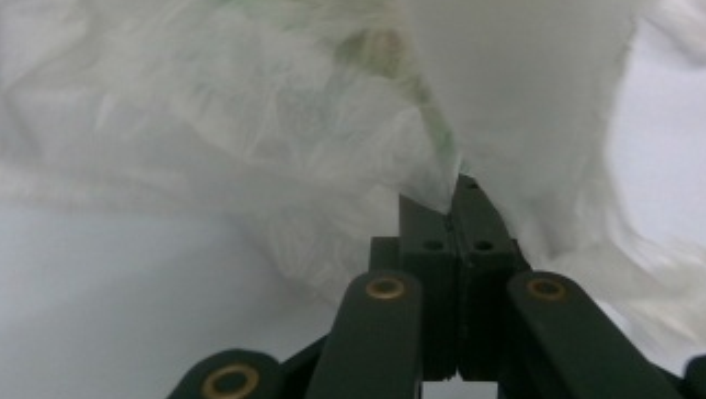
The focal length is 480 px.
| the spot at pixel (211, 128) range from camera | 146 millimeters |
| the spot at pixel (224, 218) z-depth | 140 millimeters |
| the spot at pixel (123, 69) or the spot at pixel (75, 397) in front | the spot at pixel (75, 397) |
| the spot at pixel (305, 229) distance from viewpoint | 137 millimeters |
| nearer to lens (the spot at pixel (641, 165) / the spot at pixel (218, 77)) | the spot at pixel (218, 77) |
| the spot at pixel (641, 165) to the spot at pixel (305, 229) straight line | 135 millimeters |
